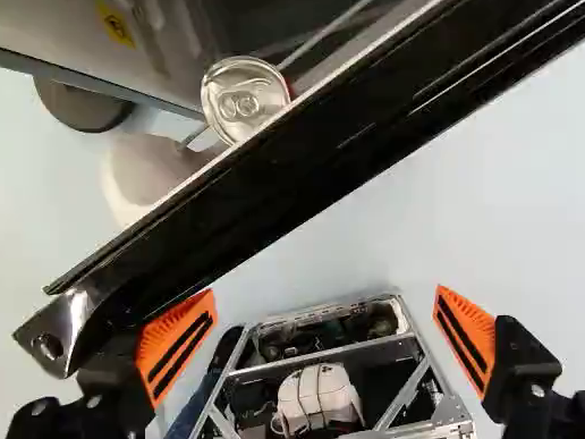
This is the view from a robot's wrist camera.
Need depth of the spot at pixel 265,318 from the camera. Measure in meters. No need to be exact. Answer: The depth is 0.98 m.
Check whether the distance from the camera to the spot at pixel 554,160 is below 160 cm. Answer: Yep
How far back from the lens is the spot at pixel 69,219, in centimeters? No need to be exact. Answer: Depth: 104 cm.
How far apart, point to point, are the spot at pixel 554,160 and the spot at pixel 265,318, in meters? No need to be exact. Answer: Roughly 1.08 m in a straight line.
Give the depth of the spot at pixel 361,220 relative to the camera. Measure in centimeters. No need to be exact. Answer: 88 cm or so.
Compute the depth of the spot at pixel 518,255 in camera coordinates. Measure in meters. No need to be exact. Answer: About 0.83 m.
